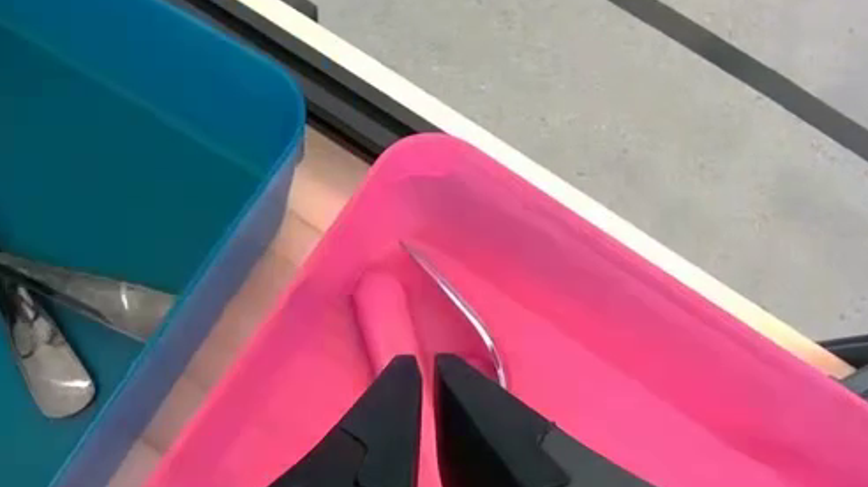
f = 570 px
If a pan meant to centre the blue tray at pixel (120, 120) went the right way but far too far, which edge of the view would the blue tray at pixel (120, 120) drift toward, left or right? Right.
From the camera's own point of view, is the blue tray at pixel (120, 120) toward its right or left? Left.
